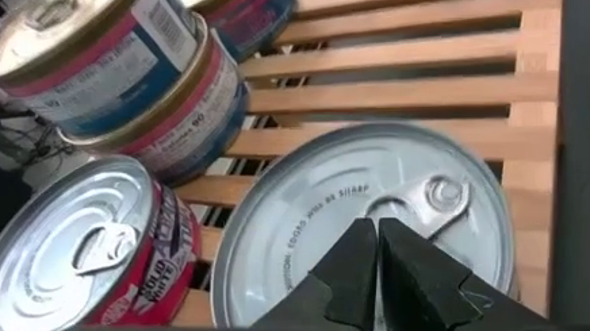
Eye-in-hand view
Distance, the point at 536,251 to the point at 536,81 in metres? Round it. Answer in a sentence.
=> The vector from the point at 536,251 to the point at 536,81 has a length of 0.07 metres.
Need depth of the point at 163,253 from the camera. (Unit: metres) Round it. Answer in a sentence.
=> The point at 163,253 appears at a camera distance of 0.16 metres.
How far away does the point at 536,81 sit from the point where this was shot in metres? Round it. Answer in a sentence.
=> Seen from the camera, the point at 536,81 lies at a depth of 0.16 metres.
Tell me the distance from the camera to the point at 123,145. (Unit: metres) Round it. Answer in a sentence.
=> Relative to the camera, the point at 123,145 sits at a depth of 0.19 metres.
